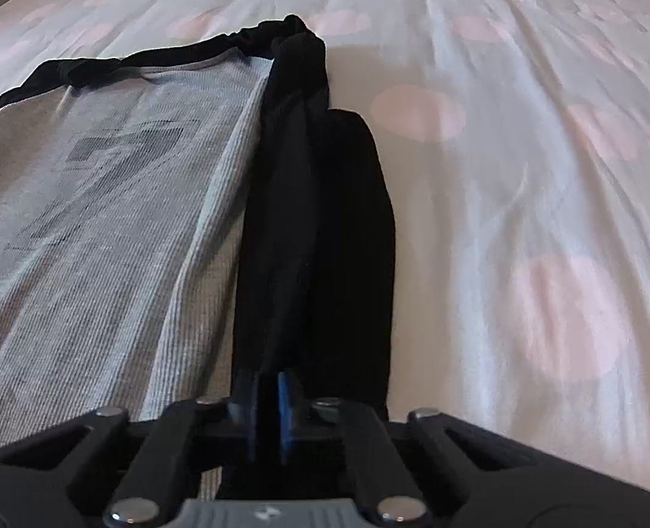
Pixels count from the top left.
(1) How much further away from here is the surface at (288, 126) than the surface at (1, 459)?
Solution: 20 cm
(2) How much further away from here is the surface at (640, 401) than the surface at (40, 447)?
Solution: 10 cm
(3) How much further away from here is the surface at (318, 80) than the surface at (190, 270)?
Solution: 10 cm
